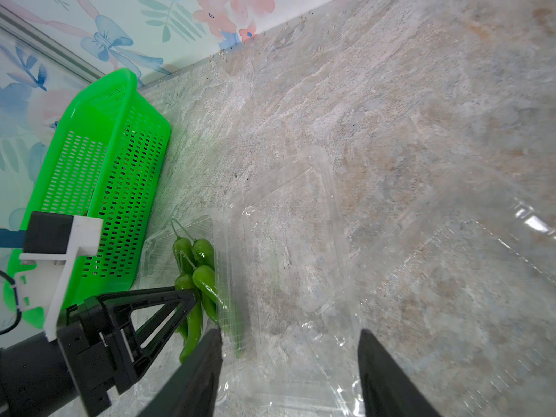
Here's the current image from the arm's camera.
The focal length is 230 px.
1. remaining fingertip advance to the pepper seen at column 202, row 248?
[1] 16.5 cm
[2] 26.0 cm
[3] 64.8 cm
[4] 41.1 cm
1
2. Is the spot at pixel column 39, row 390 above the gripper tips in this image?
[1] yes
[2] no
2
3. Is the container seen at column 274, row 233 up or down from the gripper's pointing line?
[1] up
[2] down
2
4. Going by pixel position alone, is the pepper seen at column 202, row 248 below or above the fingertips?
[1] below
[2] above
2
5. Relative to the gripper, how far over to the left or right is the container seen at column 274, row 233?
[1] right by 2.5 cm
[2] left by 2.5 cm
2
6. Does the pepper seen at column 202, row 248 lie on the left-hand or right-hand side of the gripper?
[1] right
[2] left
2
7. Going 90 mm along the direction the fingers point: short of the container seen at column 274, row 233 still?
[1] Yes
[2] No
1
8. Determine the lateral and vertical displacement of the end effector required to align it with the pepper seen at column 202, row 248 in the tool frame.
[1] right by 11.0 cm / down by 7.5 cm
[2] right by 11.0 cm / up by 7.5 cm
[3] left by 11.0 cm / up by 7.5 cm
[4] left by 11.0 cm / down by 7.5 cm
4
